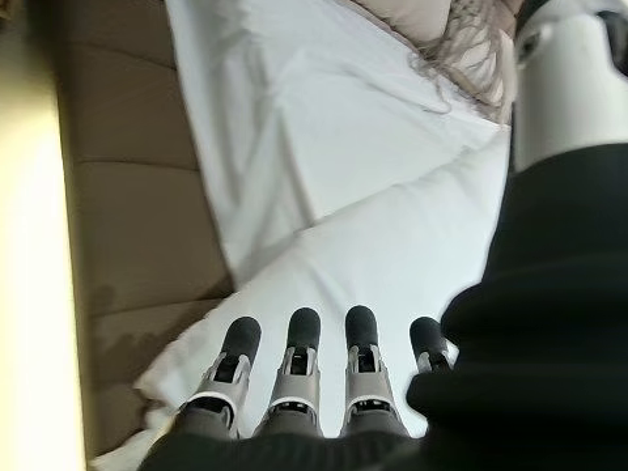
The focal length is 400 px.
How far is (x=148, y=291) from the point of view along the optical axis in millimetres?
516

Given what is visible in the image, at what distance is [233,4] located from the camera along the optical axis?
658 mm

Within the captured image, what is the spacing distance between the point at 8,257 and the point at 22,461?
0.920ft

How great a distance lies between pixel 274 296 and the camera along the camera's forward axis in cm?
38.8

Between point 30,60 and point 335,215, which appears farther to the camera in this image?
point 30,60

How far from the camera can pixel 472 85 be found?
1.23 metres

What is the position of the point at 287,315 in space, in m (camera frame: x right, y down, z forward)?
(-0.023, 0.074, 0.378)

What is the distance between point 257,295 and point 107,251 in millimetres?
238

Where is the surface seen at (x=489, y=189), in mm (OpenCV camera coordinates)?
(254, -67, 567)

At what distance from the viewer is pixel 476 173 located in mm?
584

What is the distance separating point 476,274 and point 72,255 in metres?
0.48

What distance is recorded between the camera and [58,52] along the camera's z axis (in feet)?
2.06

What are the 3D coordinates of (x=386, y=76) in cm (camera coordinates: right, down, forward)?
(15.6, -33.4, 83.5)

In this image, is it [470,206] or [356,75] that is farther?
[356,75]

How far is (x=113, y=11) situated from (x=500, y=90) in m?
1.17

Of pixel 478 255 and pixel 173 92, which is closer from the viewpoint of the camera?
pixel 478 255

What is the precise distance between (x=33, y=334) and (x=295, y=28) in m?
0.62

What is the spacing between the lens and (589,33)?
2.59 inches

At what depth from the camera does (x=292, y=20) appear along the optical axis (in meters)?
0.69

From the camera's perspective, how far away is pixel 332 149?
588 mm
